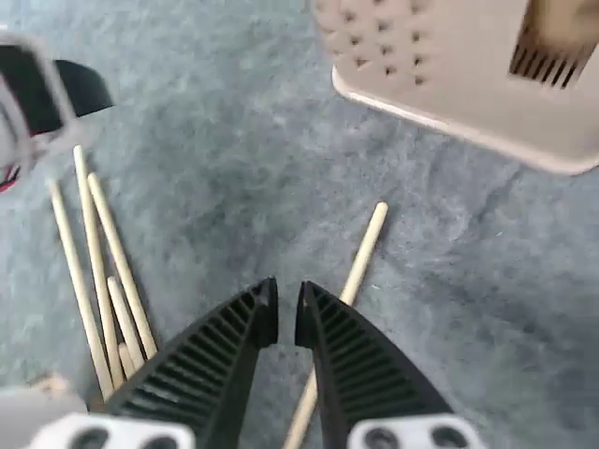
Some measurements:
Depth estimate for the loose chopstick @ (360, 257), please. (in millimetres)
207 millimetres
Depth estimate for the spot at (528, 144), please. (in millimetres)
197 millimetres
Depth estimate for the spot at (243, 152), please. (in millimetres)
248 millimetres
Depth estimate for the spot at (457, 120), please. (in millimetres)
210 millimetres
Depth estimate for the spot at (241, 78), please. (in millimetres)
263 millimetres
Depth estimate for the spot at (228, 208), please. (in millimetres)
241 millimetres
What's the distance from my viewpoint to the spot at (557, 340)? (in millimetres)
174 millimetres
